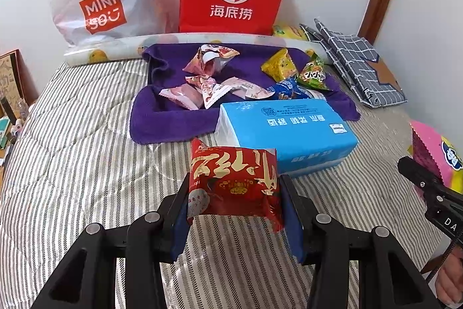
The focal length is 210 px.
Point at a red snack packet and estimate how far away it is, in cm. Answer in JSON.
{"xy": [231, 180], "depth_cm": 9.6}
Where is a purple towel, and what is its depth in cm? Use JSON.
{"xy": [157, 120], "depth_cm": 22.2}
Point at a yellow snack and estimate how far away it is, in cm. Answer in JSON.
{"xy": [281, 67], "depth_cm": 35.3}
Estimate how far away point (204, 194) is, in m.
0.097
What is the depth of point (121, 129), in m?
0.242
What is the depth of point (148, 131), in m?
0.226
